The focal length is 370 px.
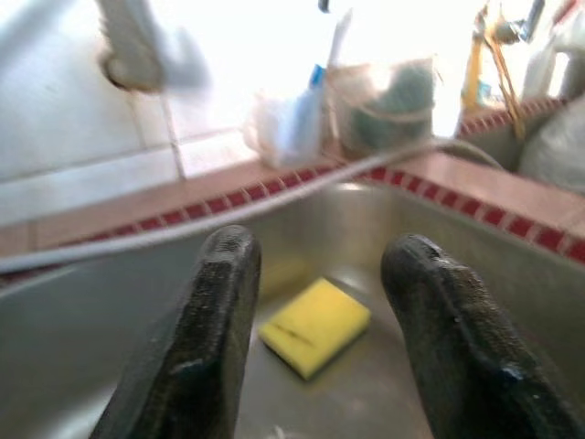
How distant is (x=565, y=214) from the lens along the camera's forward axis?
27.4 cm

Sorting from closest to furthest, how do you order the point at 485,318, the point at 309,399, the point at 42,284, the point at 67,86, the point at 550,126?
the point at 485,318
the point at 42,284
the point at 67,86
the point at 309,399
the point at 550,126

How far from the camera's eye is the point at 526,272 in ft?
0.875

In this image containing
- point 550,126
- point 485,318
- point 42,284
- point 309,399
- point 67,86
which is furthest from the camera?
point 550,126

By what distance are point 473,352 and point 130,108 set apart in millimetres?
343

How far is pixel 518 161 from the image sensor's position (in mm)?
574

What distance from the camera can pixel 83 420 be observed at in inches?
11.62

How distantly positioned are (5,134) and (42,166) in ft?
0.111

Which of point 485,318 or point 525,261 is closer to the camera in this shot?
point 485,318

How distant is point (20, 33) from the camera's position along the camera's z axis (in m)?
0.268

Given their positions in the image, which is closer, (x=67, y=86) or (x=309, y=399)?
(x=67, y=86)

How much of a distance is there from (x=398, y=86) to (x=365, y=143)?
61mm

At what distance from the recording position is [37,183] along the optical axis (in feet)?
1.013

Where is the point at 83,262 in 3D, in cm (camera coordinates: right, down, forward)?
(-15.4, 3.2, 26.7)

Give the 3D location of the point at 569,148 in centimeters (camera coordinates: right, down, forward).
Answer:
(38.4, -9.8, 50.9)

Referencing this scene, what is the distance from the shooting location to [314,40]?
1.053 ft

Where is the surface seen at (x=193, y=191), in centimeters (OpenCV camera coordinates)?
(-9.6, -2.6, 34.7)

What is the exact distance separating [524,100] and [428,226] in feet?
1.306

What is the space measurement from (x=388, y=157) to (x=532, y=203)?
0.135 m

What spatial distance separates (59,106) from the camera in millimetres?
297

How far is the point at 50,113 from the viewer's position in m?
0.296

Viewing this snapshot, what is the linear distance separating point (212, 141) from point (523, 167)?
17.27 inches

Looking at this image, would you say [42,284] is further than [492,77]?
No
